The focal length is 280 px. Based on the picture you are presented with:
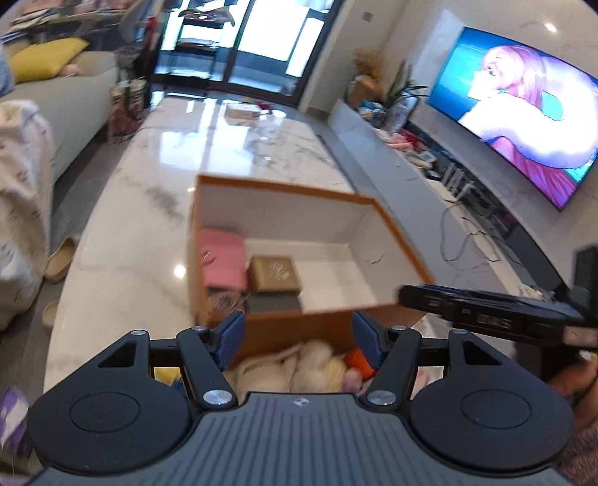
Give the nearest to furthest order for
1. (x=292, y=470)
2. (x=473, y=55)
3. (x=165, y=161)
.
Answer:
1. (x=292, y=470)
2. (x=165, y=161)
3. (x=473, y=55)

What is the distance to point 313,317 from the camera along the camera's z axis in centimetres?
23.9

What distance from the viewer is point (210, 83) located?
2290mm

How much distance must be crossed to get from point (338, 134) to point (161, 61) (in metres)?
1.906

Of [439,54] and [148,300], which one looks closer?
[148,300]

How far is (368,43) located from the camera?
216.2 cm

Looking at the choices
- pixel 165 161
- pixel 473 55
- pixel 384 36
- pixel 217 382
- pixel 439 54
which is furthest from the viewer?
pixel 384 36

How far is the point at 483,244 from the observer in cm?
111.0

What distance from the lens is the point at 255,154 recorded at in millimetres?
679

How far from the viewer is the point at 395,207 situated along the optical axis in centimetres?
163.4

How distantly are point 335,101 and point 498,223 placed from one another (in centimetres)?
209.3

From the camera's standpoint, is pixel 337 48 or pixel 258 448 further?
pixel 337 48

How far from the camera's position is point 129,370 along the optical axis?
2.44 inches

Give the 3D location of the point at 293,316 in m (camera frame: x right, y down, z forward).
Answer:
(-0.006, 0.055, 0.228)

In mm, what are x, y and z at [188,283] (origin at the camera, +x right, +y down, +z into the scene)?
(-148, 44, 346)

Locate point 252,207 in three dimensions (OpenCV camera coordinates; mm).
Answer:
(-69, -61, 395)

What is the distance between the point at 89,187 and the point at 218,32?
6.462 feet

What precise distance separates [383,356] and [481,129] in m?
1.587

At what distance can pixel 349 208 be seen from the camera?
1.485ft

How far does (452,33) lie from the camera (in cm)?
137.6

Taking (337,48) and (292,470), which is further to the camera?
(337,48)

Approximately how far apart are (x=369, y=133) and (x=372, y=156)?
0.692 feet

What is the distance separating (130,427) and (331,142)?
7.876 ft
